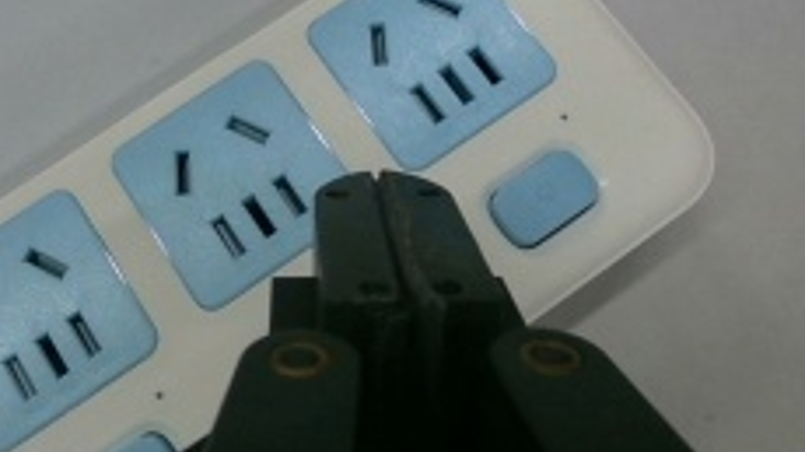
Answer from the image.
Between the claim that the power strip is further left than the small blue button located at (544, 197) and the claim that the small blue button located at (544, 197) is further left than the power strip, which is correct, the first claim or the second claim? the first claim
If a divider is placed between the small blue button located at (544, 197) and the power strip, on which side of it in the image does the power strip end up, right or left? left
